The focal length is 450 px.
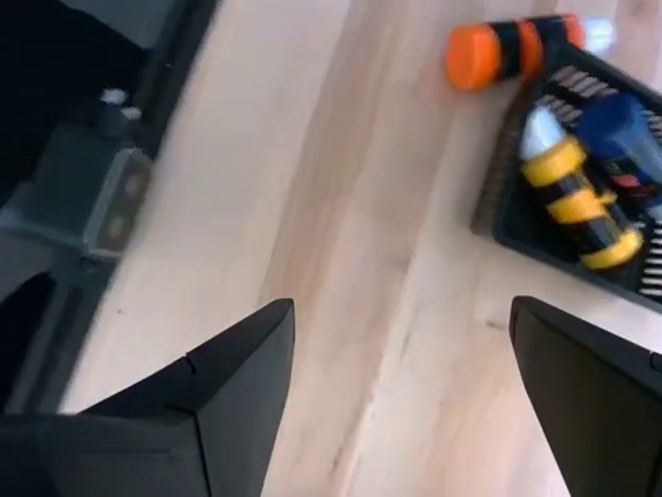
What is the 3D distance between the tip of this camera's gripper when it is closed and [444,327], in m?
0.154

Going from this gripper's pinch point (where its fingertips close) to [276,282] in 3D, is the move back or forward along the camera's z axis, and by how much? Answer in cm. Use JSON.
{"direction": "forward", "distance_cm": 12.8}

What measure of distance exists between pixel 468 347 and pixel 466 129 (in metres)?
0.128

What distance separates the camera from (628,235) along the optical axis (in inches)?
9.47

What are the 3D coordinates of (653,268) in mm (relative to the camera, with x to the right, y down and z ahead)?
(208, 13, 270)

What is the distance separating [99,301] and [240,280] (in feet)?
0.210

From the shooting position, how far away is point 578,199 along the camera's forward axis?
9.32 inches

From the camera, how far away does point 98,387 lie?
0.715ft

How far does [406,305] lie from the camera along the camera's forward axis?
24.8cm

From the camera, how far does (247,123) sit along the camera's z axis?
23.6cm

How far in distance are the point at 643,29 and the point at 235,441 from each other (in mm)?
366

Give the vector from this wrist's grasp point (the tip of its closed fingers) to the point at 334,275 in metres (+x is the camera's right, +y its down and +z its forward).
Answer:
(-0.018, -0.004, 0.134)

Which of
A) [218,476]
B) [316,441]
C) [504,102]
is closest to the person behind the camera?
[218,476]

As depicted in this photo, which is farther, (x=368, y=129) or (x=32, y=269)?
(x=368, y=129)

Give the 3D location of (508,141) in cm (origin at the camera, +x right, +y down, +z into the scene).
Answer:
(9.9, -6.0, 24.1)

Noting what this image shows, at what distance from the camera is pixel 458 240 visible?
0.256 m

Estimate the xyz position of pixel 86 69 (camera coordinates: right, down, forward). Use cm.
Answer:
(-11.5, -8.5, 22.2)

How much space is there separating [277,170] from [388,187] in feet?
0.200

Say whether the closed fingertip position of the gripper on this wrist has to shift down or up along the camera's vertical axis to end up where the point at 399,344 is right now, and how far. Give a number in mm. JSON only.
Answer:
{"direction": "down", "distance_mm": 35}

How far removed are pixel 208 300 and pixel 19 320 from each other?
8.1cm

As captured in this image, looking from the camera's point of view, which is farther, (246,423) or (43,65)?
(43,65)

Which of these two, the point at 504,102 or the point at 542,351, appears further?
the point at 504,102

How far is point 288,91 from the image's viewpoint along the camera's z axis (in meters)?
0.241

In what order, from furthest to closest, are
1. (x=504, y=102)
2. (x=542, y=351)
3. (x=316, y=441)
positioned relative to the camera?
(x=504, y=102) → (x=316, y=441) → (x=542, y=351)

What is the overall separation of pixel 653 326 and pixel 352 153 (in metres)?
0.232

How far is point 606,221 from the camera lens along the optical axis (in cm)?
23.8

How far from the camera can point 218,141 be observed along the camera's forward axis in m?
0.233
